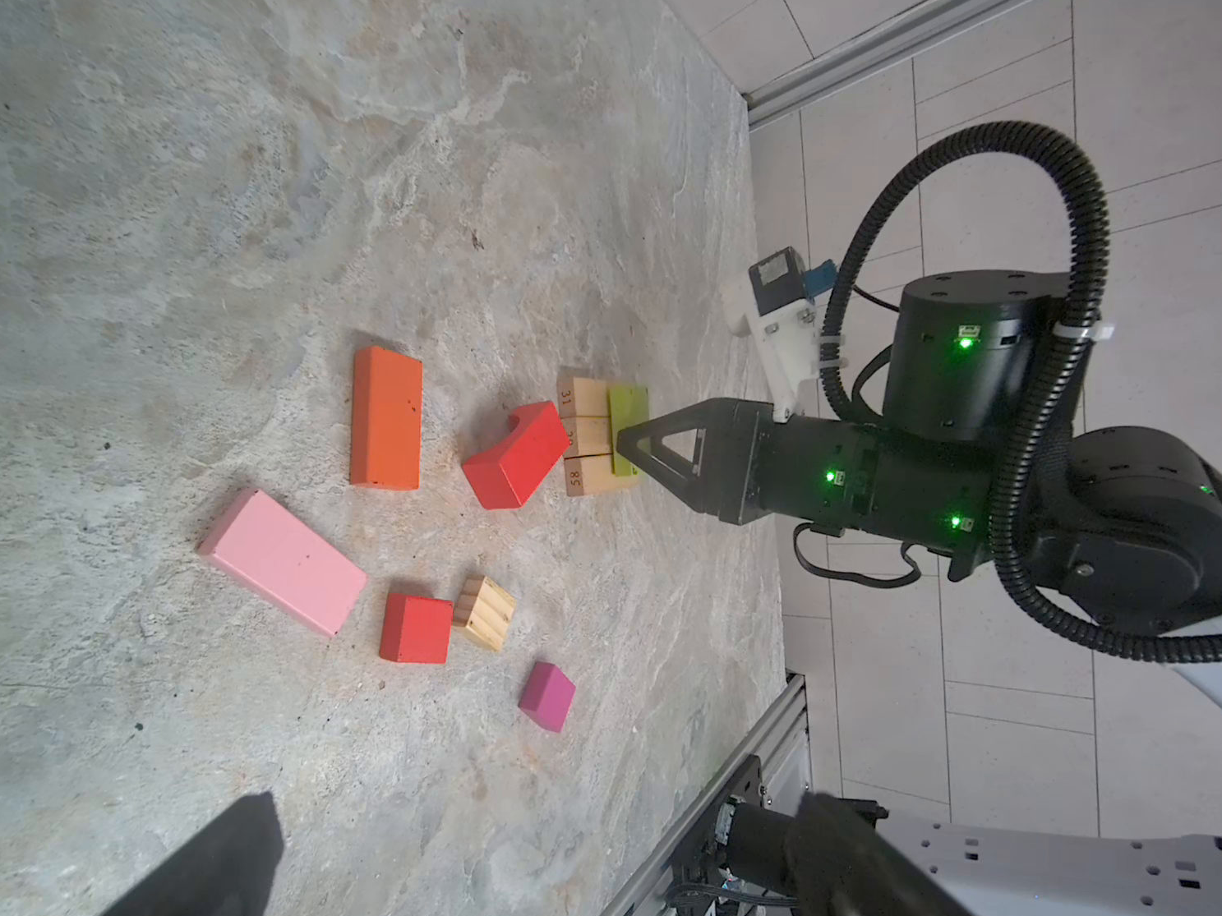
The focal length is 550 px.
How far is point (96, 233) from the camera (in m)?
0.188
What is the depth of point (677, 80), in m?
0.544
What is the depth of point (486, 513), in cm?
32.5
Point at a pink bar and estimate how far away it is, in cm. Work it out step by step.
Location: (259, 541)
Edges: (220, 516), (352, 606)
Size in the image = √((352 - 220)² + (606 - 516)²) = 160 px
True size ≈ 6.2 cm
Distance = focal length · true size / size in the image = 550 · 6.2 / 160 = 21.3 cm
